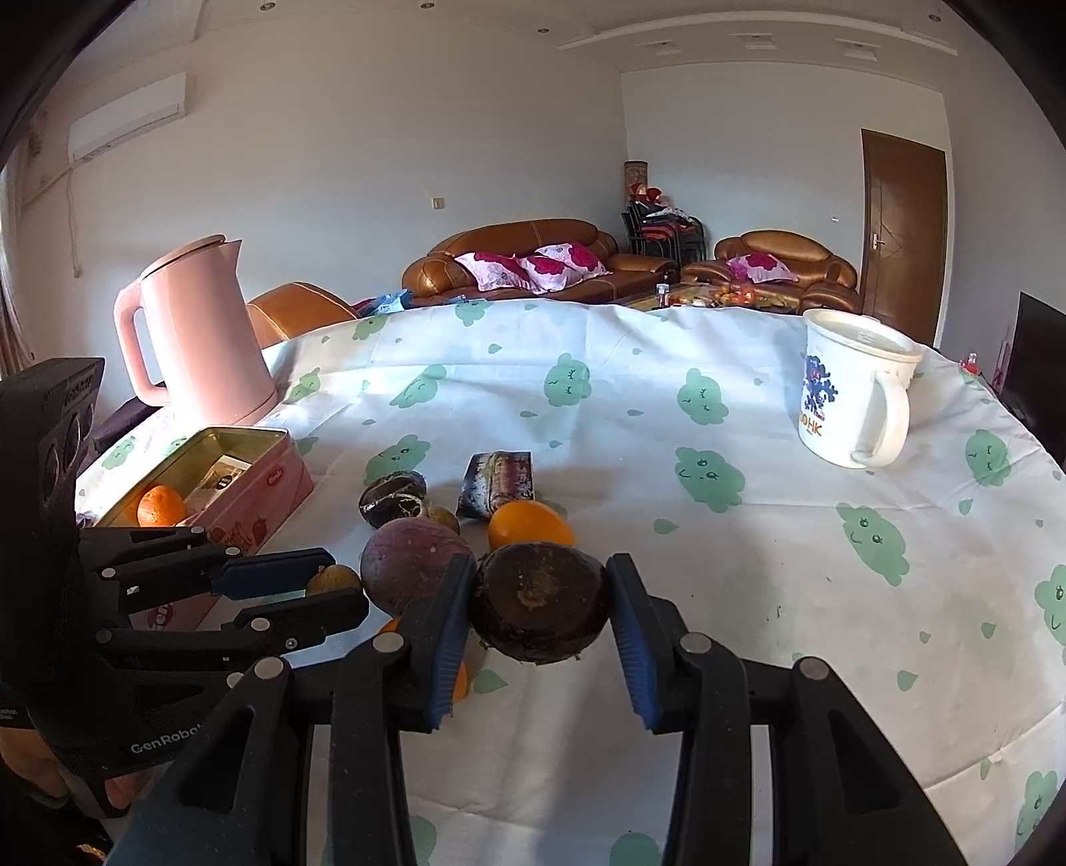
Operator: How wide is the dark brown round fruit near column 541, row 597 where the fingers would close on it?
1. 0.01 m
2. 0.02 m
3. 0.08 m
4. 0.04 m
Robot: 4
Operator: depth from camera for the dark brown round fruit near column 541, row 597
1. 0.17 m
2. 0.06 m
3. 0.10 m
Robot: 3
